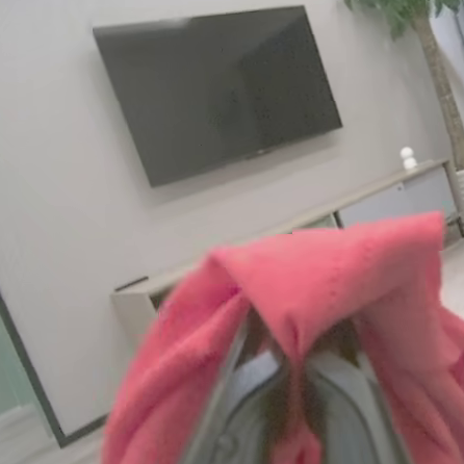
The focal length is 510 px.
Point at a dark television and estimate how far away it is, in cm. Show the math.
Position in the image: (221, 82)
Edges: (198, 17), (243, 157)
Apparent span = √((243 - 198)² + (157 - 17)²) = 147 px
Physical span ≈ 68.6 cm
Depth = focal length · physical span / apparent span = 510 · 68.6 / 147 = 238.0 cm
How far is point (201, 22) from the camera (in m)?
2.409
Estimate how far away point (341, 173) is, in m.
2.958
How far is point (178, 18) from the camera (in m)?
2.365
